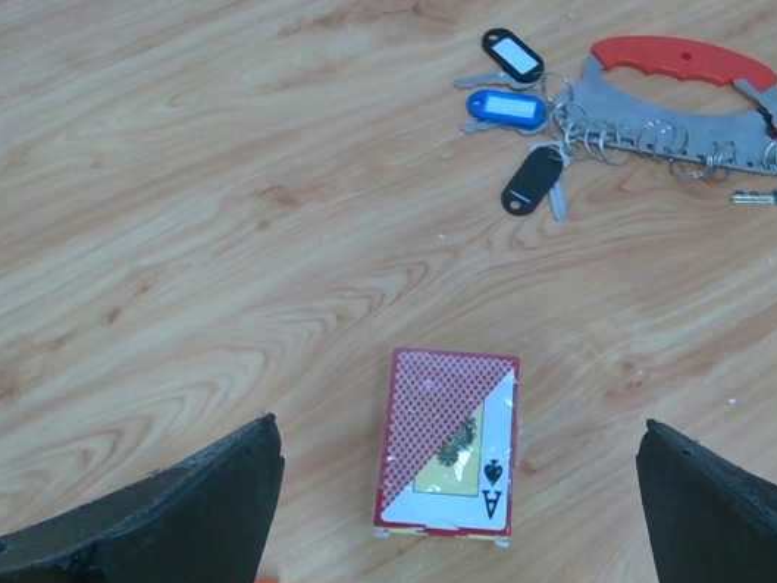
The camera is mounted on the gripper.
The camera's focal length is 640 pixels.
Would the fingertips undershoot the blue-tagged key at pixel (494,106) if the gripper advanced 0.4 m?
no
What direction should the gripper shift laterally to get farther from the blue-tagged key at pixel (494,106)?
left
